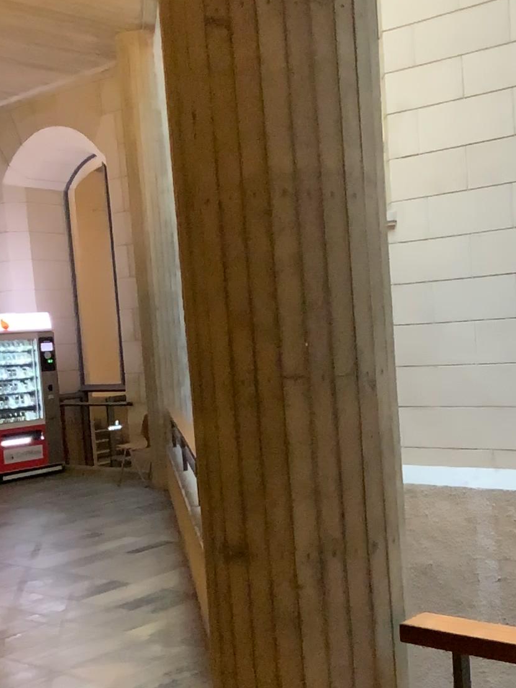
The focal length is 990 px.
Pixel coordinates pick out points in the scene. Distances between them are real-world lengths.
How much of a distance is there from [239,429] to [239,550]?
0.30m

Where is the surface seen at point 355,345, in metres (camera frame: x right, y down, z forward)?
(0.23, 0.00, 2.36)

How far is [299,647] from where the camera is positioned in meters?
2.35

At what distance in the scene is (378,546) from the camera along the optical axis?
2.43 m

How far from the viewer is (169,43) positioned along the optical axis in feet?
8.07

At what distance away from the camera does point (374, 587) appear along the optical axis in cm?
242

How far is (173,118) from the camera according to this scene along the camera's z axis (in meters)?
2.47

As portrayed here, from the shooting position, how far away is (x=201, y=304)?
7.94 feet

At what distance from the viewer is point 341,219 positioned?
235 cm

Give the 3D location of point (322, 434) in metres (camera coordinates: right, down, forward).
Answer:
(0.15, 0.22, 2.34)

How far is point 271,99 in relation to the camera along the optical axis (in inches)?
91.7

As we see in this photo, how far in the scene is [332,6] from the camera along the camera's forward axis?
2355mm

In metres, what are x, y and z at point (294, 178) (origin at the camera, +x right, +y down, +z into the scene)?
(0.09, -0.38, 2.33)
